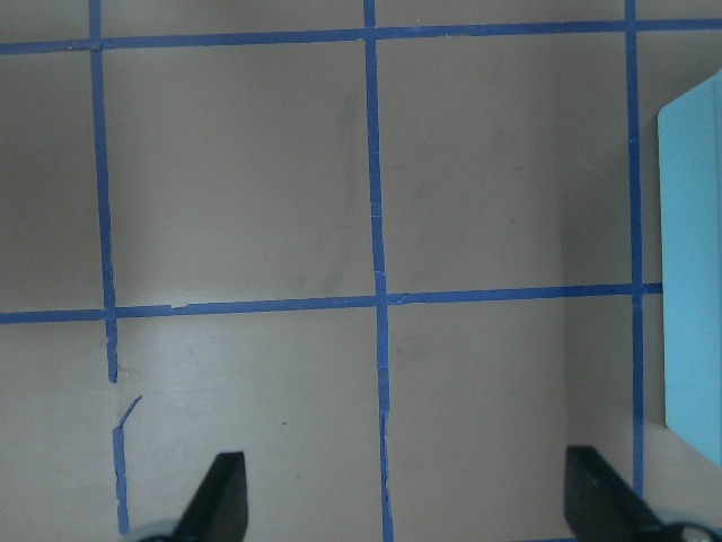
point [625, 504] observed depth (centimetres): 11.4
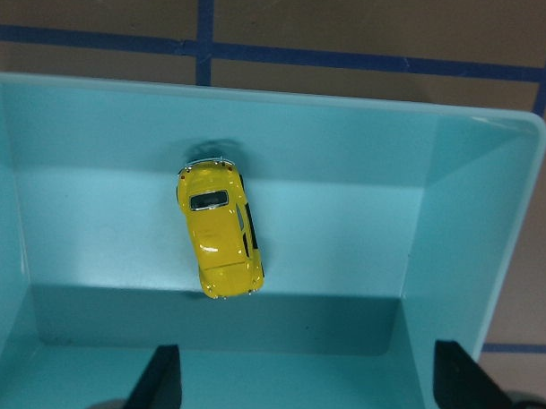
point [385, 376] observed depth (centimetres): 35.0
